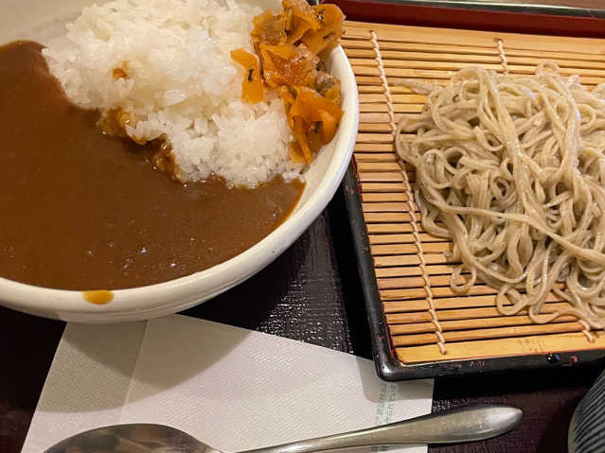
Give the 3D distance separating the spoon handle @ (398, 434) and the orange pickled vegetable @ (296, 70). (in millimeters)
146
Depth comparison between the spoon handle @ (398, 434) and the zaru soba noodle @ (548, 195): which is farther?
zaru soba noodle
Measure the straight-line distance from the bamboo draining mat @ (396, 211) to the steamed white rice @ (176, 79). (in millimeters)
113
